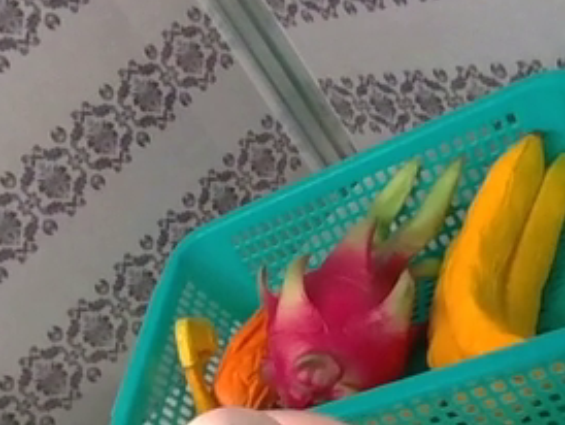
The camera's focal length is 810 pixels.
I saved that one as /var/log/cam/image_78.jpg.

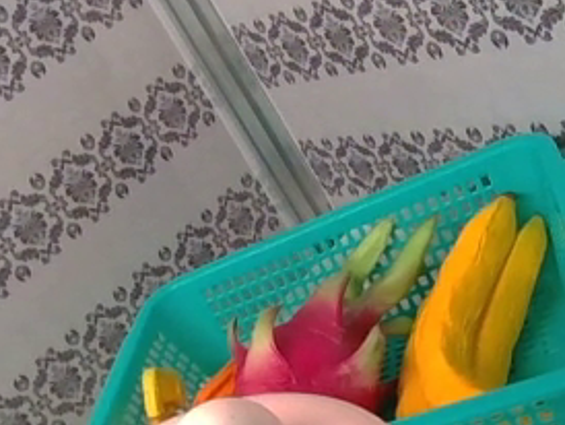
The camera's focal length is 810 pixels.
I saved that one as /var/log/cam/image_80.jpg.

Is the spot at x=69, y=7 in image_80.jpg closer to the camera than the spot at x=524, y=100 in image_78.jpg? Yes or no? no
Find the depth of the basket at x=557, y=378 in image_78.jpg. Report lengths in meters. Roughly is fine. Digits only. 0.43
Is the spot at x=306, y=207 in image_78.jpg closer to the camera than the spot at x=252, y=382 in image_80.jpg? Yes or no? no
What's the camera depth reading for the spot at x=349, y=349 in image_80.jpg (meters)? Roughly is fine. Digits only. 0.53
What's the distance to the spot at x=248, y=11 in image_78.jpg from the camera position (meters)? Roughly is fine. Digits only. 0.78
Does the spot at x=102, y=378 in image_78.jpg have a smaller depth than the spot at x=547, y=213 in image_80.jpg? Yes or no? no
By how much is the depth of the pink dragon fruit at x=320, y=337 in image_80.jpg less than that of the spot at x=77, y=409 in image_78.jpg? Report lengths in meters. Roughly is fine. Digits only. 0.20
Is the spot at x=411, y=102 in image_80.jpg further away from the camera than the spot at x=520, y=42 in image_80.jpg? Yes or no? yes
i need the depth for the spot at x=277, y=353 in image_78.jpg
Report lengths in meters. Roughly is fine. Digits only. 0.53
